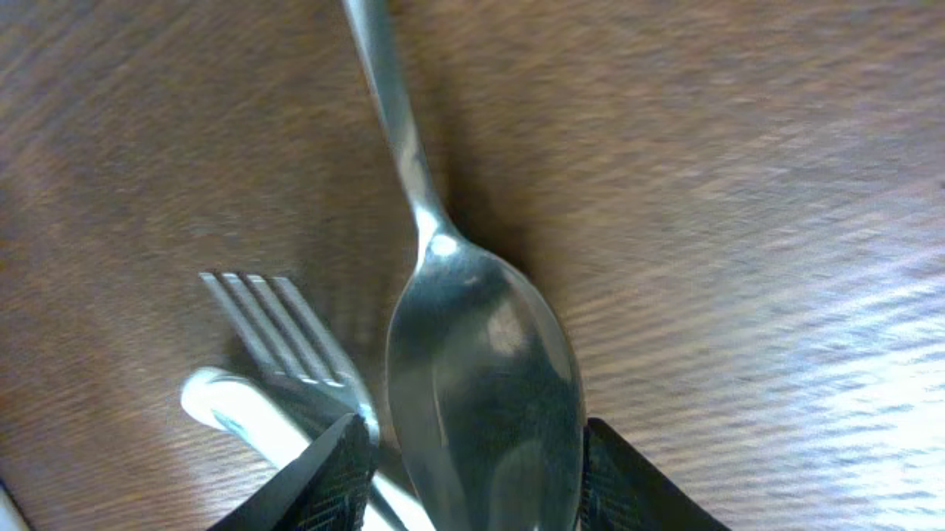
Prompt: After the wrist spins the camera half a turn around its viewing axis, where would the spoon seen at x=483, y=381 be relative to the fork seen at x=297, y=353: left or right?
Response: Left

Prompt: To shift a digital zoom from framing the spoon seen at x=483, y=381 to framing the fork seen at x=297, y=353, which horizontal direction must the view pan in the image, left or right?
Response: Left

